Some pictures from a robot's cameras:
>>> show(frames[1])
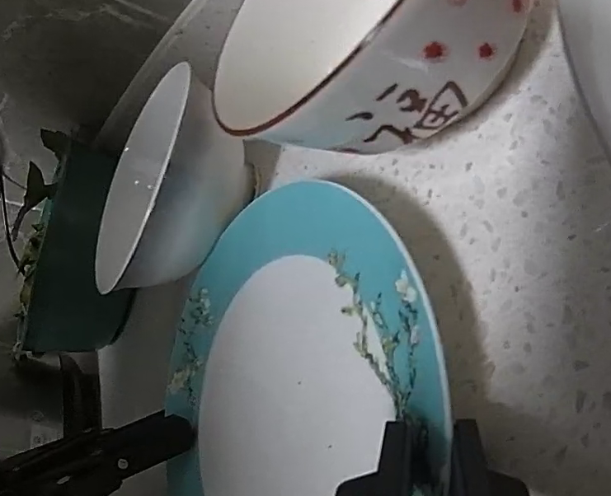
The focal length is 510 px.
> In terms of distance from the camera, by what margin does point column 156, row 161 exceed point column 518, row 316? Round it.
17cm
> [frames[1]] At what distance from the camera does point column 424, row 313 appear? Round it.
13cm
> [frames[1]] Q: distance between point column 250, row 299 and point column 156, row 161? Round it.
11cm
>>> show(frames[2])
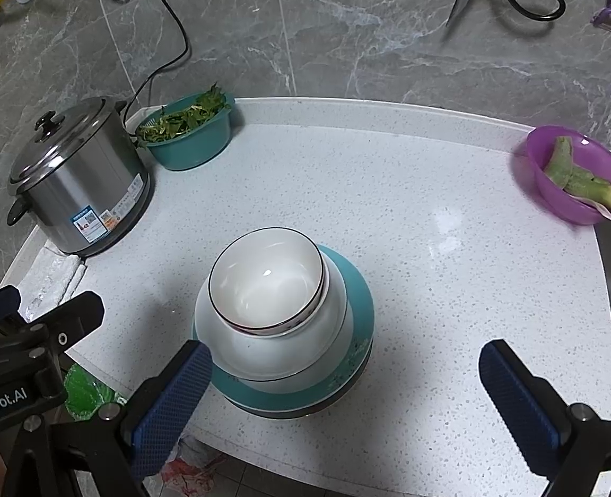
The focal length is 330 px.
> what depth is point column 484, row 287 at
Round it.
37cm
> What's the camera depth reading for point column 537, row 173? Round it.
38cm
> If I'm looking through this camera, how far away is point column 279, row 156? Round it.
59cm
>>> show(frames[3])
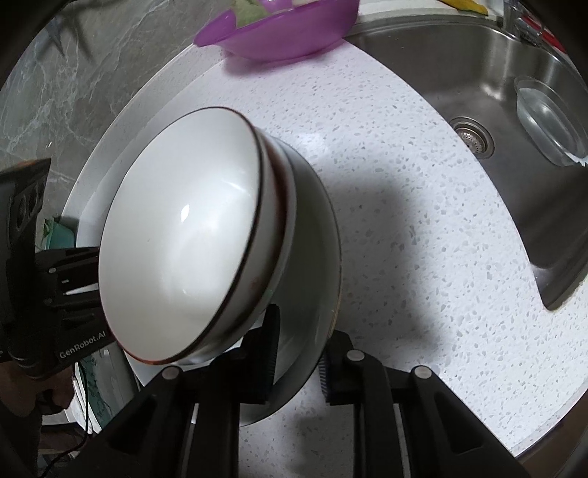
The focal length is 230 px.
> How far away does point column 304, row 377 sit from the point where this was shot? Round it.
9cm
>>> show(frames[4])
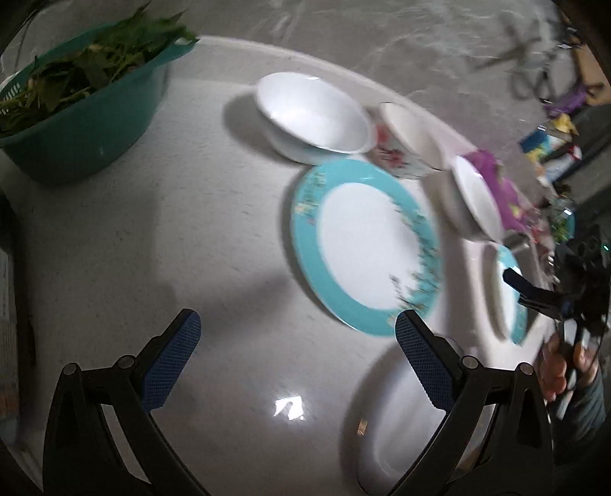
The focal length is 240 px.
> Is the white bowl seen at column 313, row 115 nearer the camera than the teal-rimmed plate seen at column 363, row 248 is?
no
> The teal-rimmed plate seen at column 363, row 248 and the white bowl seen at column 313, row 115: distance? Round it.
18cm
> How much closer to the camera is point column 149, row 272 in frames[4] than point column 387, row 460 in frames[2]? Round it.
13cm
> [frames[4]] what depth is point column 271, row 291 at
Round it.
18cm
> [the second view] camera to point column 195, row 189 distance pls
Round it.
58cm
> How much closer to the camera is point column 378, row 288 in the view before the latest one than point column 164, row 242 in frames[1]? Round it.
9cm
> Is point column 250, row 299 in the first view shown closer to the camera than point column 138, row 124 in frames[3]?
yes
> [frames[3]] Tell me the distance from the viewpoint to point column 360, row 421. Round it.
5cm
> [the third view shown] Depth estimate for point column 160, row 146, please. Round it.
10cm
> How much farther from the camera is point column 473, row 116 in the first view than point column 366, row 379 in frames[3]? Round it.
9cm
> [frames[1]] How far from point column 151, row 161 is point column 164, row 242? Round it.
9cm
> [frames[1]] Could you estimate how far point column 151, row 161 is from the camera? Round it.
29cm
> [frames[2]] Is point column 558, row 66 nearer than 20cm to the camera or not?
no
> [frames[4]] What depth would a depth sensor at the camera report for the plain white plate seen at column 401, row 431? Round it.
17cm
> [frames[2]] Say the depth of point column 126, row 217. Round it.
51cm
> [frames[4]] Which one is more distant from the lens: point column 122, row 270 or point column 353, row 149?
point column 353, row 149
